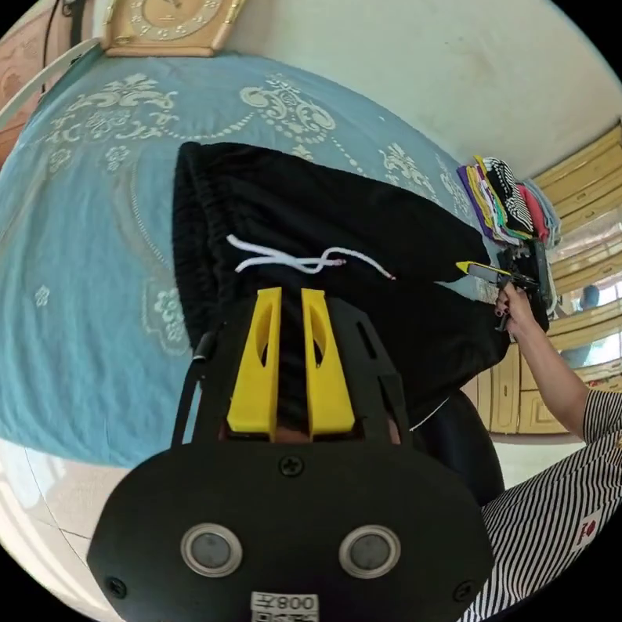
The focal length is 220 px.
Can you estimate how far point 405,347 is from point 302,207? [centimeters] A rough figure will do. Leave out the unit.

25

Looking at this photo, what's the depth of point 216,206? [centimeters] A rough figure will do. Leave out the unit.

22

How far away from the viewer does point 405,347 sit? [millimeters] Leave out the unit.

321

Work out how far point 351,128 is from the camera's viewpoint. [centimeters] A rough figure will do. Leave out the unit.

41

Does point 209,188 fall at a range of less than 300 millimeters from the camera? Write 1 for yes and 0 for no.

1

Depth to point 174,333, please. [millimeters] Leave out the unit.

183

